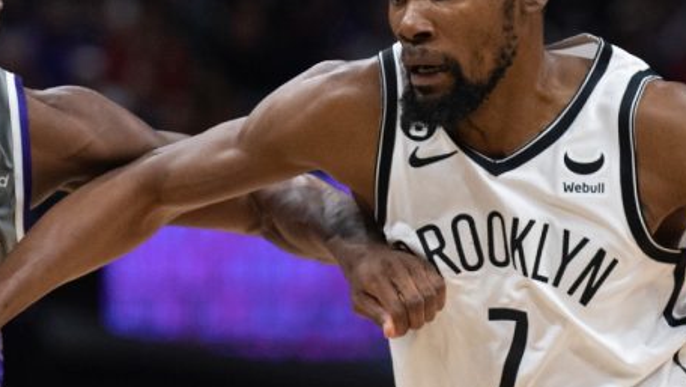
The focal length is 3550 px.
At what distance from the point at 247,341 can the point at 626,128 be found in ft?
31.7

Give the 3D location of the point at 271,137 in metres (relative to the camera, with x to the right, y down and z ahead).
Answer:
(-0.18, -0.14, 8.84)

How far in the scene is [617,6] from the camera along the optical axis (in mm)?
22854

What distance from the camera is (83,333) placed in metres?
17.6

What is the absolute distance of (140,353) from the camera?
17.7m

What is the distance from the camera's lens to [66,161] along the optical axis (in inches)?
363

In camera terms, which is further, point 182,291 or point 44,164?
point 182,291

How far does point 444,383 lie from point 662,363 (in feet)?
1.81

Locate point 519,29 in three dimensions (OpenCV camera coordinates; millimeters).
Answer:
(433, -402, 8701)

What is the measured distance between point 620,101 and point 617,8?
14307mm

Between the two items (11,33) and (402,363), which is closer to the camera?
(402,363)

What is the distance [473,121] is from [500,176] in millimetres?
223

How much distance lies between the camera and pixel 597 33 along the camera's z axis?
73.8 feet

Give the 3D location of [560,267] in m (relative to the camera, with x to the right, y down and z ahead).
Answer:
(0.52, 0.18, 8.50)

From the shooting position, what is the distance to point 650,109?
850cm

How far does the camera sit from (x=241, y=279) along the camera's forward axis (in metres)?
18.1

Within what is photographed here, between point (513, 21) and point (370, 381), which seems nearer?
point (513, 21)

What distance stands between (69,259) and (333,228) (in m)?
0.82

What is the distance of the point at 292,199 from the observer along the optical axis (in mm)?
9715

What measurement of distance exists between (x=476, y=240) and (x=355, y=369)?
9.58 meters

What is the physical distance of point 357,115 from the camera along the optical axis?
346 inches
